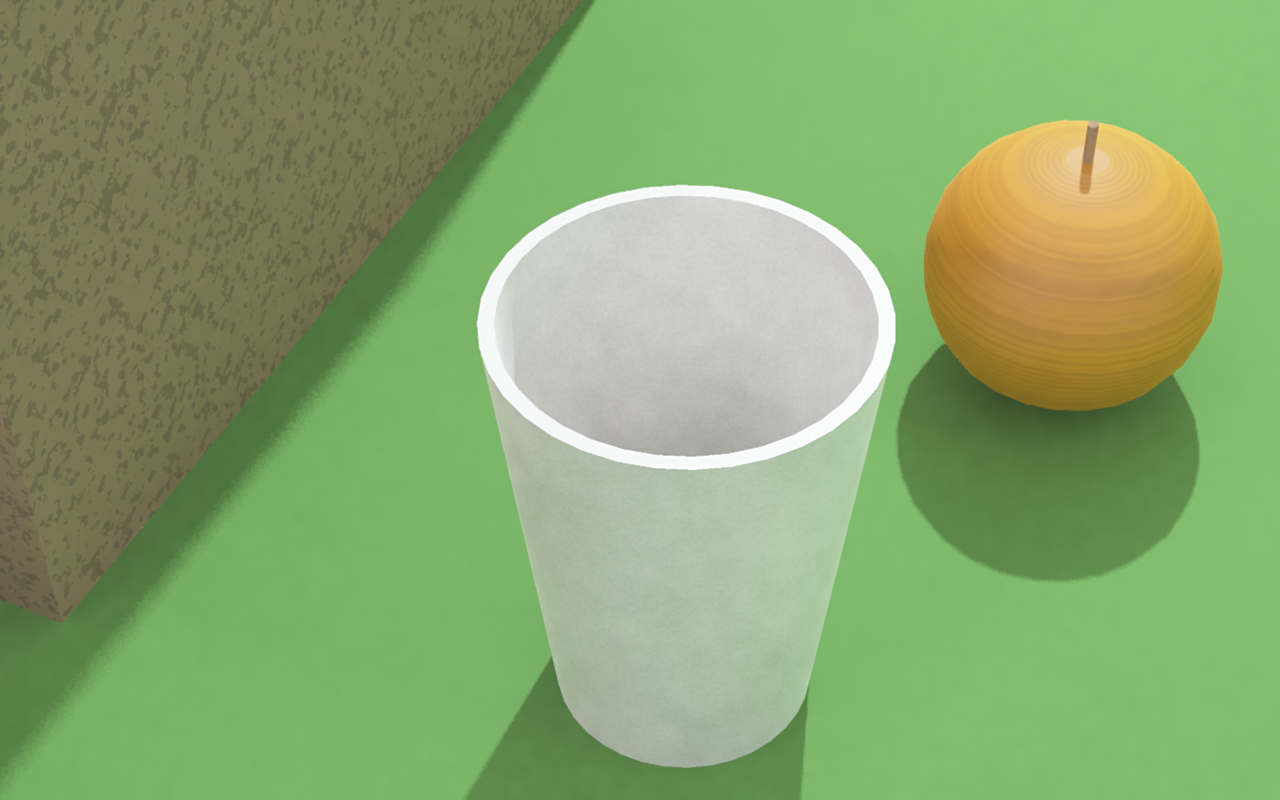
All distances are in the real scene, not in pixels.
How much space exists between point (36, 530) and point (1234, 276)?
297mm

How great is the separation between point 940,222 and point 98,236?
0.188 meters

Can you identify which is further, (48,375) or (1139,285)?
(1139,285)

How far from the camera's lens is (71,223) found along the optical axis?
48.5cm

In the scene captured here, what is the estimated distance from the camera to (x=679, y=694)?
1.570ft

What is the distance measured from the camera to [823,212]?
24.63 inches

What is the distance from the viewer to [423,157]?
0.627 m

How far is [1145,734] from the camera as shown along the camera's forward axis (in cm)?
50.5

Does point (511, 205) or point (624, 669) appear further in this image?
point (511, 205)

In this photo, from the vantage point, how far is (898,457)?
56.3cm

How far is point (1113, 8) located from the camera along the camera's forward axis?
688 mm

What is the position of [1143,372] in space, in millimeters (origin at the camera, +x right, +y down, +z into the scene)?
(112, -6, 543)

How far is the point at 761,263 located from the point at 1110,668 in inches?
4.72

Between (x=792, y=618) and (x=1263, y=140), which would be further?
(x=1263, y=140)

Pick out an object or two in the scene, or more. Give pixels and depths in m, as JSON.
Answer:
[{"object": "cup", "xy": [685, 369], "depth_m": 0.500}]

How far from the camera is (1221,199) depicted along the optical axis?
628mm

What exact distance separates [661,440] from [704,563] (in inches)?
2.79

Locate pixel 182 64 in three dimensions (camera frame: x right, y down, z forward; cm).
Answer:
(-9.5, -7.0, 50.6)
